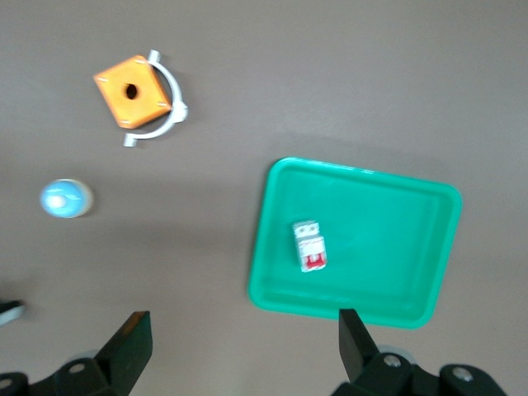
**Question:** Measure how far the green tray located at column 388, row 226 is from the gripper's fingertips.
**Answer:** 17.7 inches

